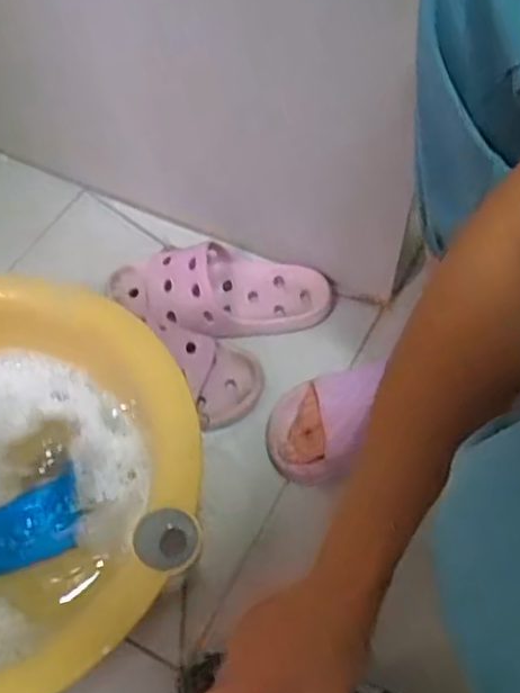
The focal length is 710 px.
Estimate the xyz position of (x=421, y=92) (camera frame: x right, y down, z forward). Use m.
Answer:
(0.098, -0.153, 0.432)

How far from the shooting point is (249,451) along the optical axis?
665mm

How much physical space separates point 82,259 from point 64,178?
102 millimetres

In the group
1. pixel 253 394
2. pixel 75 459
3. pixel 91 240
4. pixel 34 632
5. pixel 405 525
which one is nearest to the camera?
pixel 405 525

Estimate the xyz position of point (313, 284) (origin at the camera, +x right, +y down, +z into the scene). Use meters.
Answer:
(0.058, -0.068, 0.775)

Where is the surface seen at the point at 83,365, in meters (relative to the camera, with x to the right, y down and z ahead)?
(-0.159, 0.017, 0.632)

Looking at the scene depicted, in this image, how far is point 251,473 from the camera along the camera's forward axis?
653mm

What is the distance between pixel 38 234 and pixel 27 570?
437 millimetres

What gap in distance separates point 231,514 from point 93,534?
0.403ft

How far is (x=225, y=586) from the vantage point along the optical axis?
59.7cm

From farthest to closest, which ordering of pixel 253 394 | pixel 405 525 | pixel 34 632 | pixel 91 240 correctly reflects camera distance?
1. pixel 91 240
2. pixel 253 394
3. pixel 34 632
4. pixel 405 525

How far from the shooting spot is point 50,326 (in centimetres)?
63.2

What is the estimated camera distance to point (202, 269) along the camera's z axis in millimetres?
735

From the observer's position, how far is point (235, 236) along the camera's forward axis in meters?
0.811

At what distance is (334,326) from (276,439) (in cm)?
15.5

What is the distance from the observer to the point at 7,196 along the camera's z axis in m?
0.837

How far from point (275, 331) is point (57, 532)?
30.3 cm

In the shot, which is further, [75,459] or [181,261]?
[181,261]

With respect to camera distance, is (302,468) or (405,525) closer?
(405,525)

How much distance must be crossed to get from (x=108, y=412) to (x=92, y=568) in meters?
0.136

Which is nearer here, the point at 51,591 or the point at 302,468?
the point at 51,591

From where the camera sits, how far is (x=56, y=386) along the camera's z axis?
0.646m

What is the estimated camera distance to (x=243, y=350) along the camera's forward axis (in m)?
0.725
